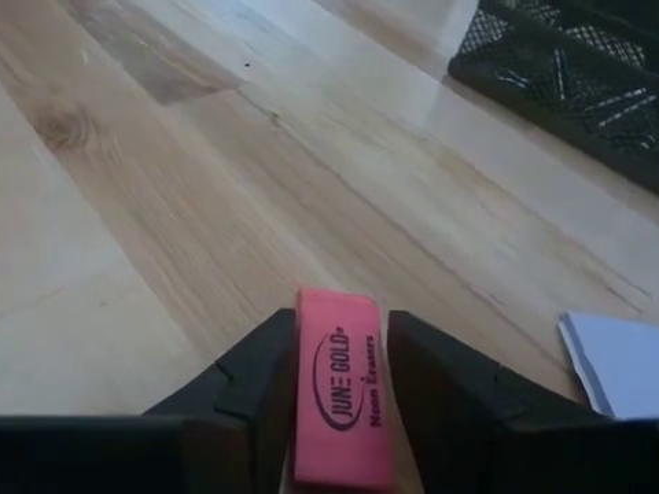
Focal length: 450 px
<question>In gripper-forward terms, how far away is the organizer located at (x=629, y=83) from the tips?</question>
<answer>90 millimeters</answer>
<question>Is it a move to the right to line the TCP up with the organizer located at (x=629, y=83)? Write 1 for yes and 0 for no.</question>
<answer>1</answer>
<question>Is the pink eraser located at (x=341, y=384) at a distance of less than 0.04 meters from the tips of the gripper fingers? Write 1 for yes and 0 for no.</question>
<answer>1</answer>
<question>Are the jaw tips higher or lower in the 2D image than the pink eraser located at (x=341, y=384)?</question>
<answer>higher</answer>
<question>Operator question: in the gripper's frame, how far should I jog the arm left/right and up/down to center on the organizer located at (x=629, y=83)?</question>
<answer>right by 118 millimeters, up by 55 millimeters</answer>
